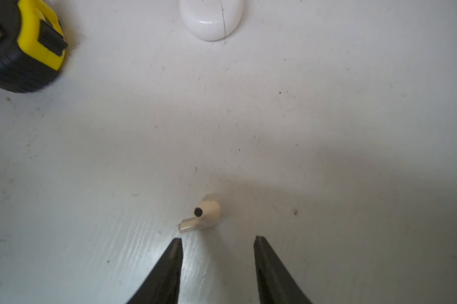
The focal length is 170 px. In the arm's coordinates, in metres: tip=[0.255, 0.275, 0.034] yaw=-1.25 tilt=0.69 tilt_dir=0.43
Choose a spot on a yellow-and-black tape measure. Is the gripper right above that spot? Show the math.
Yellow-and-black tape measure: at (14, 45)
Spot straight below the gripper: (220, 235)
Offset right in the picture ≈ -0.146 m
Offset up in the picture ≈ 0.124 m
Picture right, in the arm's axes = (cos(yaw), sin(yaw)) = (cos(-1.25), sin(-1.25)) = (0.315, -0.949)
Picture up, in the arm's axes = (-sin(yaw), cos(yaw)) = (0.949, 0.315)
Move = offset right · picture right + offset up · picture up = -0.146 · (0.315, -0.949) + 0.124 · (0.949, 0.315) = (0.072, 0.178) m
New position = tip + move = (0.255, 0.275) + (0.072, 0.178) = (0.327, 0.453) m
Length of the move = √(0.072² + 0.178²) = 0.192 m
Lined up (within 0.02 m)? 0.192 ≥ 0.02, so no
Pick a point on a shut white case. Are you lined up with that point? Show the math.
Shut white case: at (211, 18)
Spot straight below the gripper: (220, 235)
Offset right in the picture ≈ -0.004 m
Offset up in the picture ≈ 0.143 m
Picture right, in the arm's axes = (cos(yaw), sin(yaw)) = (cos(-1.25), sin(-1.25)) = (0.315, -0.949)
Picture up, in the arm's axes = (-sin(yaw), cos(yaw)) = (0.949, 0.315)
Move = offset right · picture right + offset up · picture up = -0.004 · (0.315, -0.949) + 0.143 · (0.949, 0.315) = (0.134, 0.049) m
New position = tip + move = (0.255, 0.275) + (0.134, 0.049) = (0.389, 0.324) m
Length of the move = √(0.134² + 0.049²) = 0.143 m
Lined up (within 0.02 m)? 0.143 ≥ 0.02, so no
